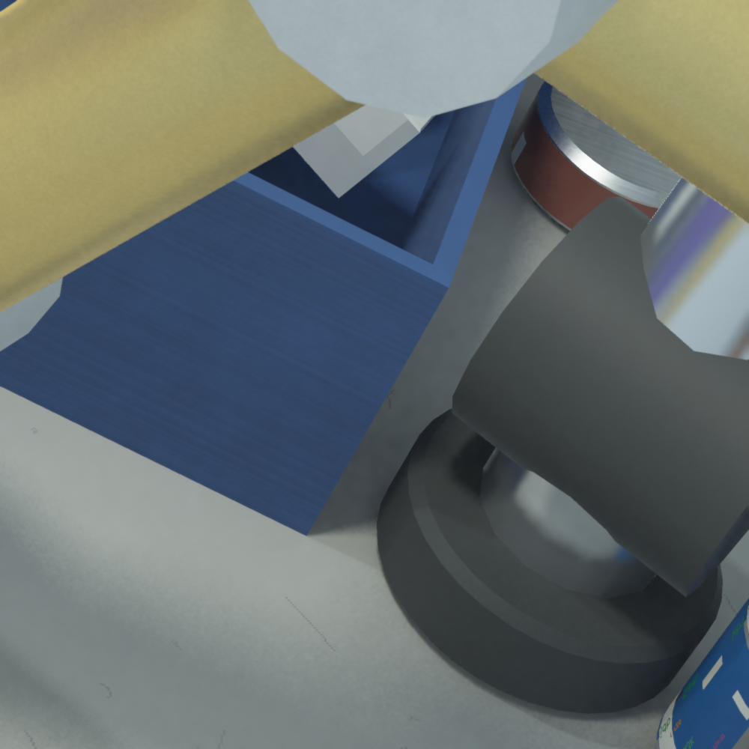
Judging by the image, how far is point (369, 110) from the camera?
1.027 meters

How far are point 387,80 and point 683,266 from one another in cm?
31.6

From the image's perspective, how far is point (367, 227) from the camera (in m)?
1.106

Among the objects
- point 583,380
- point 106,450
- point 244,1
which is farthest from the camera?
point 106,450

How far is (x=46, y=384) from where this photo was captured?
96.1cm

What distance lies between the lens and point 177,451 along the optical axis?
3.166ft

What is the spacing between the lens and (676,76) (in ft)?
2.039

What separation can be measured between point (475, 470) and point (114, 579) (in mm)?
134

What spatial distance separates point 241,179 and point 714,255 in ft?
0.491

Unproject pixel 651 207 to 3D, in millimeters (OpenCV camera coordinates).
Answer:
(110, -67, 1144)

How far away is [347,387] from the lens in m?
0.932

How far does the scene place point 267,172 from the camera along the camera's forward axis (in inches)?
43.50

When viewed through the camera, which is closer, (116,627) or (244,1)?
(244,1)

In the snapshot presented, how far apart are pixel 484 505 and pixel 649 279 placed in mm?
106

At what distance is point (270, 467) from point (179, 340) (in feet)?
0.185

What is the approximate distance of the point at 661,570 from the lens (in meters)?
0.927

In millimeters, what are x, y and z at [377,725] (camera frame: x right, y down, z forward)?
(1, 113, 924)

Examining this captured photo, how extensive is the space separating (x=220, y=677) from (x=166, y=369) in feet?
0.346

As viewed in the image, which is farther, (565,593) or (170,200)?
(565,593)

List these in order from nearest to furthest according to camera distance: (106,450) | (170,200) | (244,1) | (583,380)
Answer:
(244,1) < (170,200) < (583,380) < (106,450)

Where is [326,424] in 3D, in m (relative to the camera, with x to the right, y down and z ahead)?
(-0.016, 0.016, 0.943)

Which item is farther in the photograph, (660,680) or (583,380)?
(660,680)

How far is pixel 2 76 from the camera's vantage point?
2.233 ft
